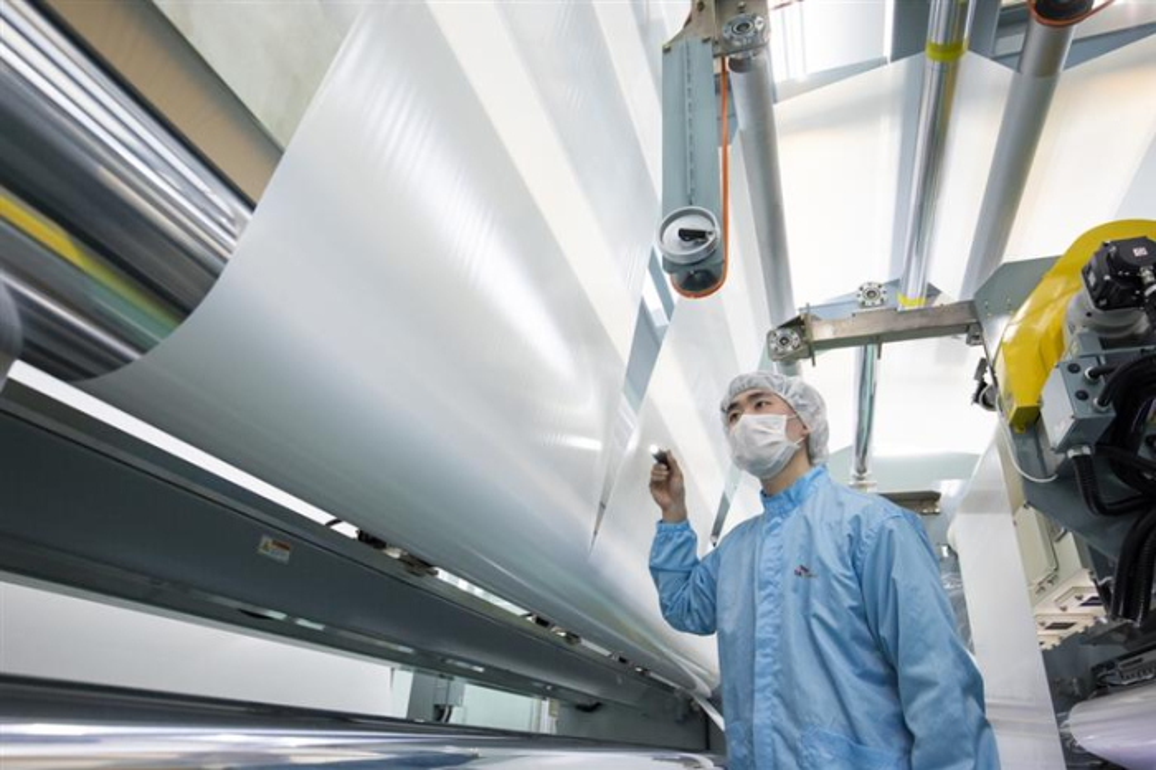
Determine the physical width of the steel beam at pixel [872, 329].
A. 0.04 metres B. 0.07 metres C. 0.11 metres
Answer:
C.
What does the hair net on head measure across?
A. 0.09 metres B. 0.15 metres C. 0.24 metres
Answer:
C.
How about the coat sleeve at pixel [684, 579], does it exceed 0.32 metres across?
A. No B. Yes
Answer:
A.
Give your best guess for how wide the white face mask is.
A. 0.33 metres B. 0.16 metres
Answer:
B.
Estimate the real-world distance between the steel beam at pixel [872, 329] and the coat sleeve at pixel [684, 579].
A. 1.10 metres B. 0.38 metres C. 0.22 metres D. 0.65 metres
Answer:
A.
